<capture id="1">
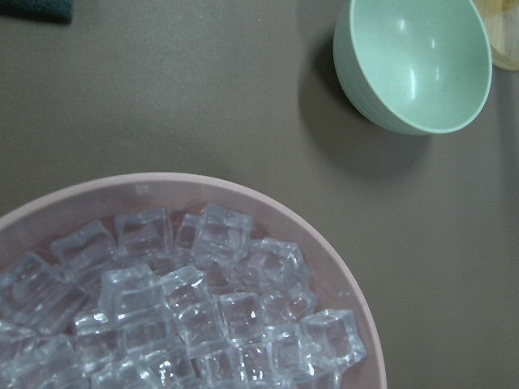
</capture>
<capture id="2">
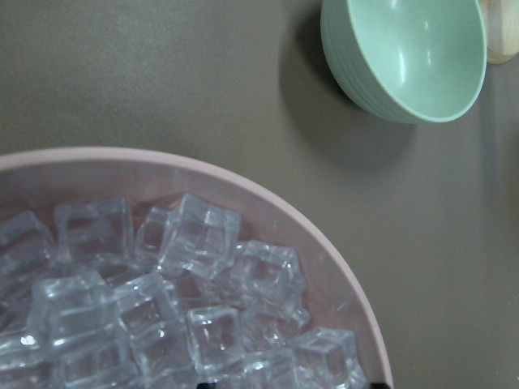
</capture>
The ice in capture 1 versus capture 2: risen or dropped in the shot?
dropped
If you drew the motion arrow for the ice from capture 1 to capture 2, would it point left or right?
left
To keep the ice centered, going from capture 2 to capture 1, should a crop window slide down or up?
down
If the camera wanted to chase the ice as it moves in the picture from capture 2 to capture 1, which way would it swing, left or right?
right
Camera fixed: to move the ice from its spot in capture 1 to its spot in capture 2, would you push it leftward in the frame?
yes
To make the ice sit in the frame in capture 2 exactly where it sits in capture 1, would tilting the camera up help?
yes
